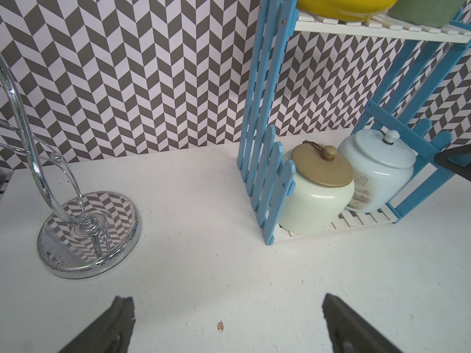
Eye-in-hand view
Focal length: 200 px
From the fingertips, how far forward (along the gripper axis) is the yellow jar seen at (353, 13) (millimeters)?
211 millimeters
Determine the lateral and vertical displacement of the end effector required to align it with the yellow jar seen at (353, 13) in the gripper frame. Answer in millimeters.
right 146 millimeters, up 152 millimeters
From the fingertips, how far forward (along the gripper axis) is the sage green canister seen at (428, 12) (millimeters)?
275 millimeters
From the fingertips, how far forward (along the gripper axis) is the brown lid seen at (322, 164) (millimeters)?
232 millimeters
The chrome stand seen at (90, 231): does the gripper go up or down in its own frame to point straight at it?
down
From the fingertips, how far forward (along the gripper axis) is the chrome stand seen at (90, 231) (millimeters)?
194 millimeters
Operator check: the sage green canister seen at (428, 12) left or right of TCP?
right
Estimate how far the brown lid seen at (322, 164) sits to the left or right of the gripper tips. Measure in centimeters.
right 16.2 centimeters
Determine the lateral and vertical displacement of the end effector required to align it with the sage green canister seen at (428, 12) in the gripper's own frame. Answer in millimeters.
right 279 millimeters, up 169 millimeters
